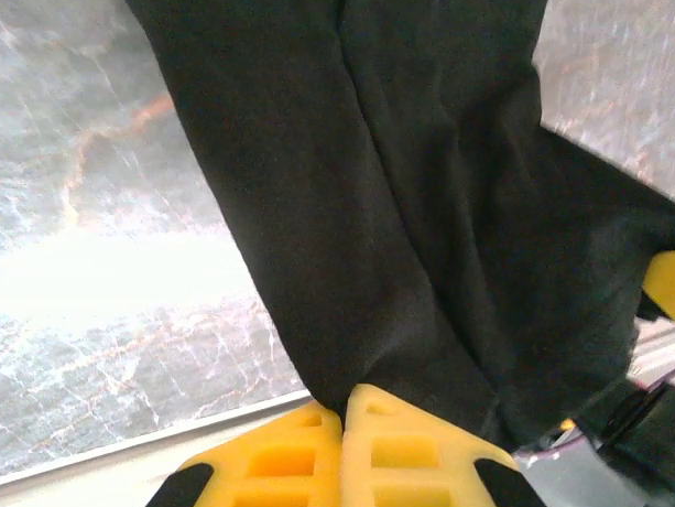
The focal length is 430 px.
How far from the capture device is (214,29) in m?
0.184

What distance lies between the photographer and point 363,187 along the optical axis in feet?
0.711

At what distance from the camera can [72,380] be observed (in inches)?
8.55

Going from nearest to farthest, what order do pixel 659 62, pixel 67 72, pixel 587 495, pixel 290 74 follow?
pixel 67 72 → pixel 290 74 → pixel 659 62 → pixel 587 495

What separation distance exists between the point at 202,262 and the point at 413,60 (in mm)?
155

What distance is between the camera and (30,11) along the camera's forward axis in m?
0.160

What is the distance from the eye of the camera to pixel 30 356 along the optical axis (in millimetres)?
204

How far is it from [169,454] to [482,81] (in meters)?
0.287

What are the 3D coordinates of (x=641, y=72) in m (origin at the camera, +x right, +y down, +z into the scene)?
(0.225, -0.134, 0.316)

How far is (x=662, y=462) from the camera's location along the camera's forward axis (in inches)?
11.72

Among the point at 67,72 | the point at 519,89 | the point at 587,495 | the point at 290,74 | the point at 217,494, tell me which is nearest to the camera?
the point at 217,494

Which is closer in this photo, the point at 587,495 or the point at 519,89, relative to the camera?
the point at 519,89

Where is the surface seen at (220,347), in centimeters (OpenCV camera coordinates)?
(-6.7, 5.4, 24.7)

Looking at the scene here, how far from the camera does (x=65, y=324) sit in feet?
0.676

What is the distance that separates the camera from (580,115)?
305mm

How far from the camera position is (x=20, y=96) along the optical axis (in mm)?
168

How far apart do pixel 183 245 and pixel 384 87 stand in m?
0.132

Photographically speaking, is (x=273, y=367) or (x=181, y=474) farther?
(x=273, y=367)

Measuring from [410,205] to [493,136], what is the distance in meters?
0.067

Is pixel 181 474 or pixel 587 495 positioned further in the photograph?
pixel 587 495

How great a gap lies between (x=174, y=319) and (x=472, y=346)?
0.156m

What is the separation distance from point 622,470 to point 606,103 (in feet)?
0.890

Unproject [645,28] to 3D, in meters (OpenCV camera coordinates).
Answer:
(0.217, -0.159, 0.301)
